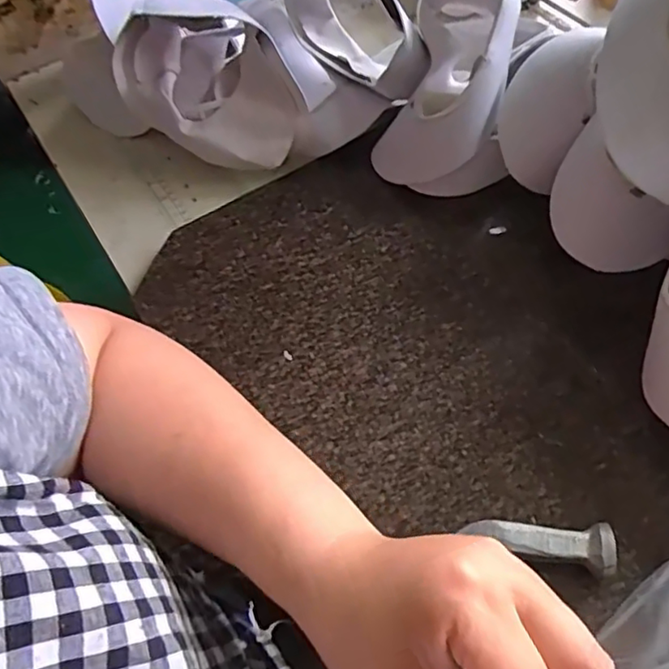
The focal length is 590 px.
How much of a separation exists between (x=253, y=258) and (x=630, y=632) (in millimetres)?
357

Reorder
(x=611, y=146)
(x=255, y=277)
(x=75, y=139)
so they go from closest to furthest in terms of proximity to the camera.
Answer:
(x=611, y=146)
(x=255, y=277)
(x=75, y=139)

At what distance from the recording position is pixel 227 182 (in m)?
0.540

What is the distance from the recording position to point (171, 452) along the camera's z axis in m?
0.300

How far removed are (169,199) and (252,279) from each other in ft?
0.462

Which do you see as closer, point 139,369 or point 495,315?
point 139,369

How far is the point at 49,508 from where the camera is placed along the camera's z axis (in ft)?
0.807

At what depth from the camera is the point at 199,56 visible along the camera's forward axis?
1.798ft

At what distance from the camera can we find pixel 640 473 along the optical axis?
0.344 m

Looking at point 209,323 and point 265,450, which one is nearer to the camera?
point 265,450

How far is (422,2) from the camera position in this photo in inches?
18.28

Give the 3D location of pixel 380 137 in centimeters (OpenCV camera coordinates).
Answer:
(4.1, -16.9, 50.8)

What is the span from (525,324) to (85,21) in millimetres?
562

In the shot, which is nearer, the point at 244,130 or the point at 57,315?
the point at 57,315

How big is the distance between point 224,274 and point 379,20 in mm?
356

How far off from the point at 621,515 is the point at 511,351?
0.417 ft

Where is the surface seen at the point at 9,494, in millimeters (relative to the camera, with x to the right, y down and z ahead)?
(-117, 58, 229)

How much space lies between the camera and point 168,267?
48.7 cm

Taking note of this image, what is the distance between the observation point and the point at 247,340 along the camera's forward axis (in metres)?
0.441

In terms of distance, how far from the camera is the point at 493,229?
0.458 m

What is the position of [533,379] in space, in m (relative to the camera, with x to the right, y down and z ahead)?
(0.135, 0.030, 0.390)

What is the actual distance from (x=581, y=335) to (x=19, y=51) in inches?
24.78

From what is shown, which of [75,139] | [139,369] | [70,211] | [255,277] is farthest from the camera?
[70,211]
